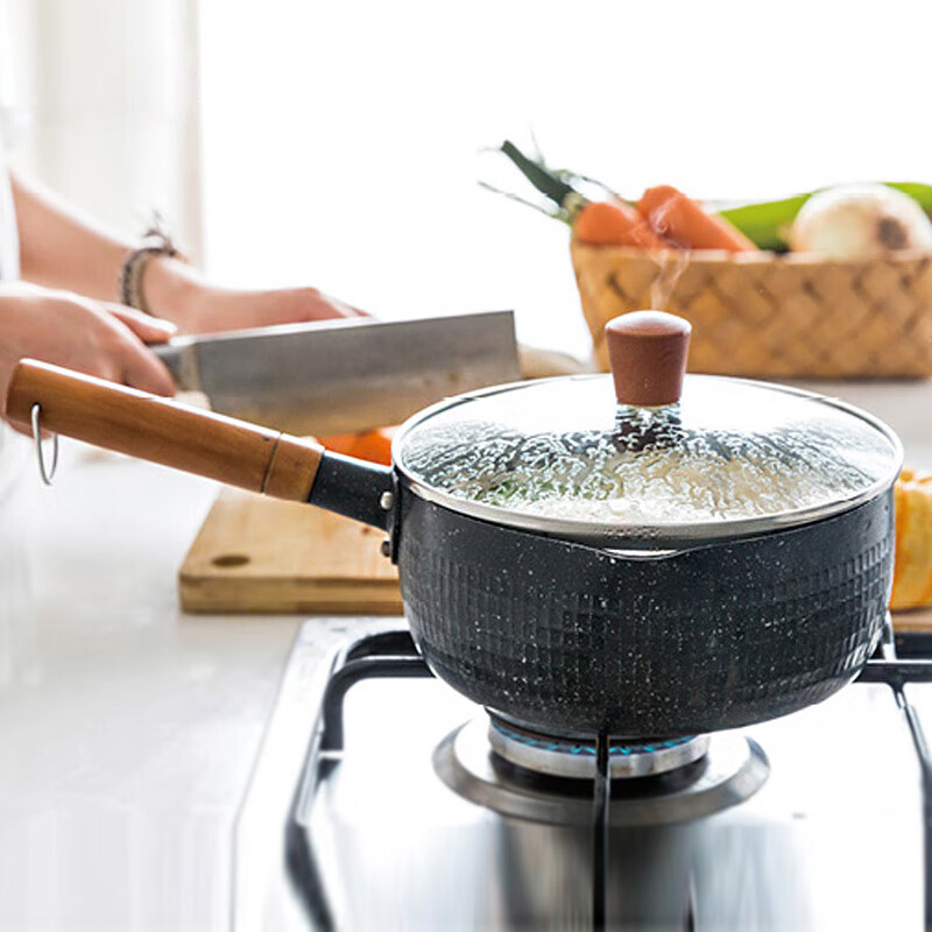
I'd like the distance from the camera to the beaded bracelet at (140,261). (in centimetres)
135.9 centimetres
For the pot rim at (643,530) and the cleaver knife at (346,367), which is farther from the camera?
the cleaver knife
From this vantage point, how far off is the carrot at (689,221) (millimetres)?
1426 millimetres
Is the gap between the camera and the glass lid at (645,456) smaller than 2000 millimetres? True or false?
true
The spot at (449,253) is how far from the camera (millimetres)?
1953 millimetres
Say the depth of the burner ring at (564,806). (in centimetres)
91.8 centimetres
